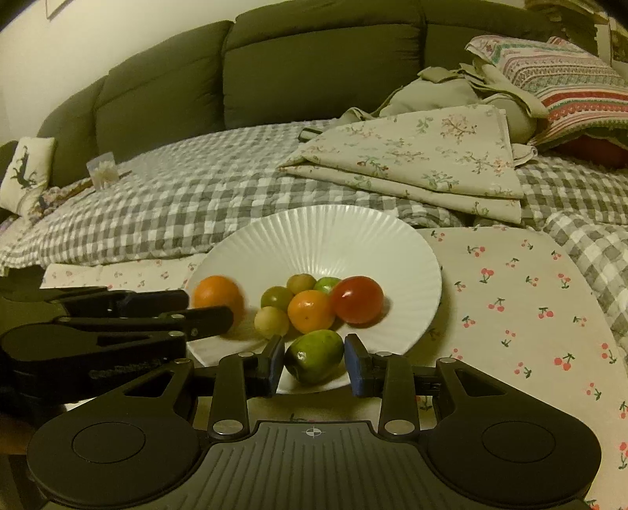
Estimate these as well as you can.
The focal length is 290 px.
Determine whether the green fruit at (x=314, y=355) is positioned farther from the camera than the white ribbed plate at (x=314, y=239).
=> nope
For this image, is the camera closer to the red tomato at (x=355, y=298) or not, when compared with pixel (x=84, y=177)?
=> yep
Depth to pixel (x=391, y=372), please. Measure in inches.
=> 3.3 in
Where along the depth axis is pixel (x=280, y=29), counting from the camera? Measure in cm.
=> 61.6 cm
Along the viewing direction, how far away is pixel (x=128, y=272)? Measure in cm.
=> 35.0 cm
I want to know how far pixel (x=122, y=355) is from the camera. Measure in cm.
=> 9.0 cm
